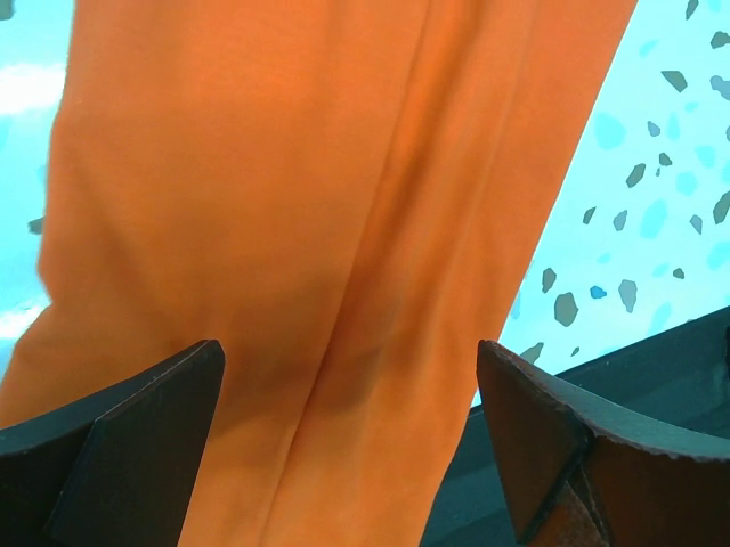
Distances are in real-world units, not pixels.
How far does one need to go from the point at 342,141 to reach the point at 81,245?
0.093m

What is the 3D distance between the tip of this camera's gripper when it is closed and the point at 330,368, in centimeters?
3.7

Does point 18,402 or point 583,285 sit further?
point 583,285

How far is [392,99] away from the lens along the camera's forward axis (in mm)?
161

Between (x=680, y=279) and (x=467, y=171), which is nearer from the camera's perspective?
(x=467, y=171)

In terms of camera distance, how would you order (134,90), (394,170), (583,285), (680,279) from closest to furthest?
(134,90)
(394,170)
(583,285)
(680,279)

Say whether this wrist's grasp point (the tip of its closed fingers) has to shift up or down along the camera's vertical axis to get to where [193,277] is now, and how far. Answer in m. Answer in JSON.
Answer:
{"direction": "up", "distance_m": 0.024}

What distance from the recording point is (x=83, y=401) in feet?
0.302

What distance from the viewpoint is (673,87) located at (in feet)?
0.691

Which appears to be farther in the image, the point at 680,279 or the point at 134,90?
the point at 680,279

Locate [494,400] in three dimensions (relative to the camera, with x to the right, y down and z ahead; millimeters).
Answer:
(35, 35, 127)

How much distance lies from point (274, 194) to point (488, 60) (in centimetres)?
9.4

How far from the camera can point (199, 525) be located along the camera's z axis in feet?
0.569

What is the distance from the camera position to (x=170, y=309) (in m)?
0.153

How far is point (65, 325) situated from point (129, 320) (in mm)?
19

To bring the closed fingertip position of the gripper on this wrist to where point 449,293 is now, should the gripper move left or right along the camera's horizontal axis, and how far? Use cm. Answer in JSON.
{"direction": "right", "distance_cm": 4.1}

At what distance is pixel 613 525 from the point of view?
0.068 m

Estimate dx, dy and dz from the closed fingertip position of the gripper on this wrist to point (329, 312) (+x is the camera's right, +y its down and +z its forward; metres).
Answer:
(-0.009, -0.010, 0.026)

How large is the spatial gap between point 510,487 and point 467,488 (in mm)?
126

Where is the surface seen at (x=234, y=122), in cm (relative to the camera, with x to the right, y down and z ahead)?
(-4.6, -5.2, 14.8)

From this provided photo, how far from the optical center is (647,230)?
0.228 metres

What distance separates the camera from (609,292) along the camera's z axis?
230 mm

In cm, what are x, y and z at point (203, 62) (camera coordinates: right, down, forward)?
(-5.4, -6.9, 14.2)

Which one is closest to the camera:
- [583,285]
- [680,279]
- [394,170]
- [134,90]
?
[134,90]

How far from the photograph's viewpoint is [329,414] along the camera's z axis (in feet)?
0.604

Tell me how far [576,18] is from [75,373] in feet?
0.760

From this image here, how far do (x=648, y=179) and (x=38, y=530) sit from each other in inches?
10.14
